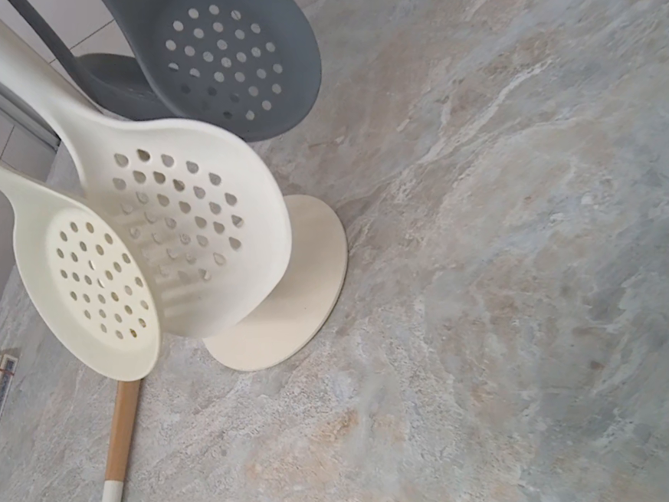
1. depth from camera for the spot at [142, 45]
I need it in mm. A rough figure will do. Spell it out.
Two hundred sixty-eight millimetres.
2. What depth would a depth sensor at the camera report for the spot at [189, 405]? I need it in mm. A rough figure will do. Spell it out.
Three hundred ninety-four millimetres.
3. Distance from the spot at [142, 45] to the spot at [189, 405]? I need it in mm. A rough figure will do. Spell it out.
Two hundred forty-seven millimetres.
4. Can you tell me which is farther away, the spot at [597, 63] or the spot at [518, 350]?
The spot at [597, 63].
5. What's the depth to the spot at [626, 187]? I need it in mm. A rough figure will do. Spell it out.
Three hundred four millimetres.
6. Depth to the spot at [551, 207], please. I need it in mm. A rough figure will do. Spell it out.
Three hundred twenty millimetres.
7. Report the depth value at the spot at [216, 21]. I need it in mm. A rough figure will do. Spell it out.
Two hundred seventy-seven millimetres.
